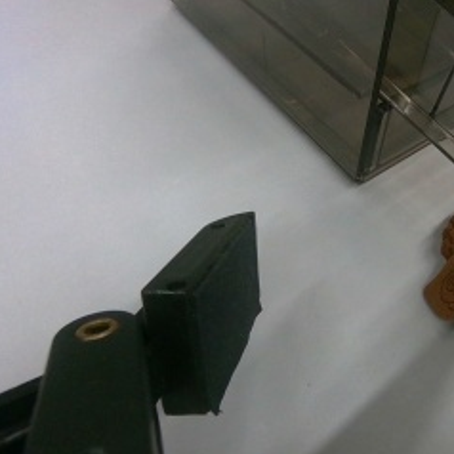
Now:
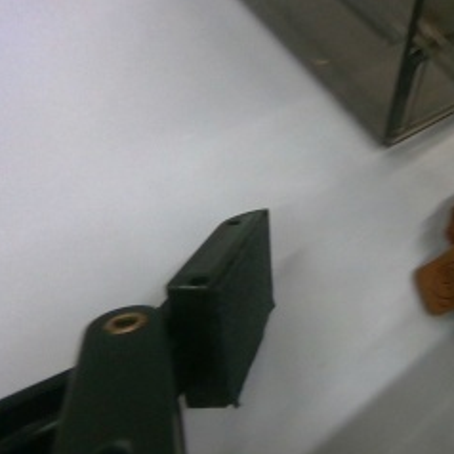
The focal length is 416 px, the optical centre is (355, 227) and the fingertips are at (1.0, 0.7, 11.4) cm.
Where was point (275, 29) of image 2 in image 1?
[253, 79]
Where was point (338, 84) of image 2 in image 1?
[312, 129]
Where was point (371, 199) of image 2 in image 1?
[348, 230]
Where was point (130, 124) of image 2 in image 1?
[120, 171]
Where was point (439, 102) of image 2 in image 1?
[401, 143]
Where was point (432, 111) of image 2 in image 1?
[396, 152]
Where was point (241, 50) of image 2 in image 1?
[221, 100]
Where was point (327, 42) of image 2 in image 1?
[300, 90]
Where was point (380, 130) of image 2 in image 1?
[353, 169]
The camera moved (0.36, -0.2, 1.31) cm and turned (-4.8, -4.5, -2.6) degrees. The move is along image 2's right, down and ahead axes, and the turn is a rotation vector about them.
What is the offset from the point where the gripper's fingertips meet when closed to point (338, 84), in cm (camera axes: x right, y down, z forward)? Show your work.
In image 1: (312, 129)
Lens distortion: small
Without the rotation = (312, 129) rotated by (4.8, 4.5, 2.6) degrees = (350, 91)
Disparity in x = 350 - 338 = 12 px
Pixels from centre = 350 - 355 = -5 px
Depth = (focal length * move right - pixels from centre * move ahead) / disparity = (416 * 0.36 - (-5) * 1.31) / 12 = (149.76 - (-6.55)) / 12 = 156.31 / 12 = 13.0 cm
Right of the camera = (x - centre x) * depth / focal length = (338 - 355) * 13.0 / 416 = -0.5 cm
Down from the camera = (y - centre y) * depth / focal length = (84 - 227) * 13.0 / 416 = -4.5 cm
Offset = (right, down, depth) - fingertips = (-0.5, -4.5, 13.0) - (1.0, 0.7, 11.4) = (-1.5, -5.2, 1.6) cm
Between the fingers? no
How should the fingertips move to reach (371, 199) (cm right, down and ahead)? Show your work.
In image 1: (348, 230)
Lens distortion: small
Without the rotation = (348, 230) rotated by (4.8, 4.5, 2.6) degrees = (381, 195)
Disparity in x = 381 - 371 = 10 px
Pixels from centre = 381 - 355 = 26 px
Depth = (focal length * move right - pixels from centre * move ahead) / disparity = (416 * 0.36 - 26 * 1.31) / 10 = (149.76 - 34.06) / 10 = 115.7 / 10 = 11.6 cm
Right of the camera = (x - centre x) * depth / focal length = (371 - 355) * 11.6 / 416 = 0.4 cm
Down from the camera = (y - centre y) * depth / focal length = (199 - 227) * 11.6 / 416 = -0.8 cm
Offset = (right, down, depth) - fingertips = (0.4, -0.8, 11.6) - (1.0, 0.7, 11.4) = (-0.6, -1.5, 0.2) cm
Between the fingers? maybe
